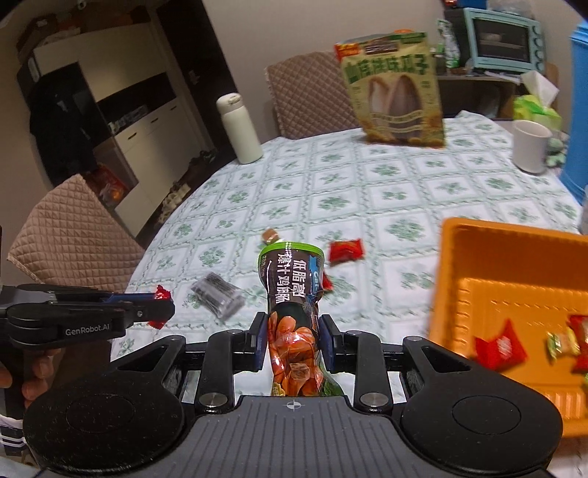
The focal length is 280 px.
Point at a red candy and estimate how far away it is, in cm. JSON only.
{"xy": [341, 251], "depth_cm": 34.3}
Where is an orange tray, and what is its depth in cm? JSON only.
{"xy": [527, 276], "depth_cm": 22.8}
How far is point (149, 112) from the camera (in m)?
2.193
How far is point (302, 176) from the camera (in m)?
0.545
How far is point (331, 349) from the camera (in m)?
0.097
